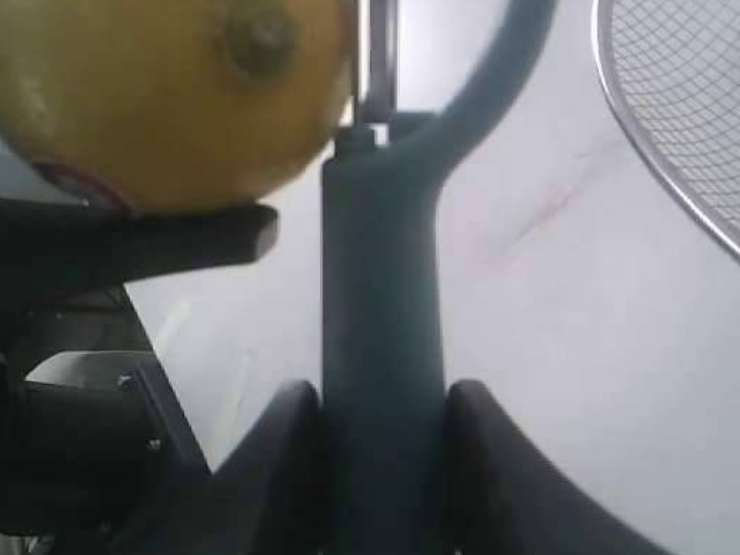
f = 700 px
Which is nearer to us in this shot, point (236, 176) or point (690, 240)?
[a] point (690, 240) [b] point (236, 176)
b

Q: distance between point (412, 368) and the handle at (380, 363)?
0.5 centimetres

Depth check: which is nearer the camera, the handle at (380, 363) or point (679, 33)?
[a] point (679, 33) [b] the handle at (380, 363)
b

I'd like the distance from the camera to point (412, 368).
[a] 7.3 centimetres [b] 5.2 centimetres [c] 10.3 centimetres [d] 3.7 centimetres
c

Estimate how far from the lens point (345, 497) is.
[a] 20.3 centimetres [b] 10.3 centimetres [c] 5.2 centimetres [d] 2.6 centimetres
b

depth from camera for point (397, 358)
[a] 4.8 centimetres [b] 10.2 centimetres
b

